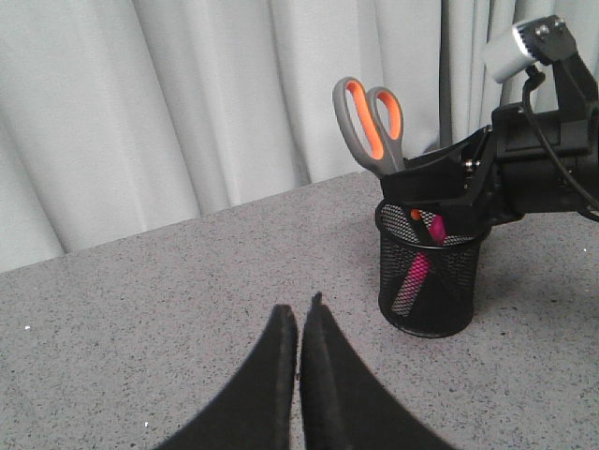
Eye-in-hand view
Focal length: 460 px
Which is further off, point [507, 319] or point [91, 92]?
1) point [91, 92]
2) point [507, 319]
1
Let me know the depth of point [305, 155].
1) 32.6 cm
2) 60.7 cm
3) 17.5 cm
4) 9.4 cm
2
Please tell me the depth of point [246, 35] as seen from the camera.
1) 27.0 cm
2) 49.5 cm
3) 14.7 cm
2
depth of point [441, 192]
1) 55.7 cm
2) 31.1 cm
2
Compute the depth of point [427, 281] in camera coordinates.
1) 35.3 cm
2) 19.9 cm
1
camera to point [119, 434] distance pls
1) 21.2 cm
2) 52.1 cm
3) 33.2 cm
3
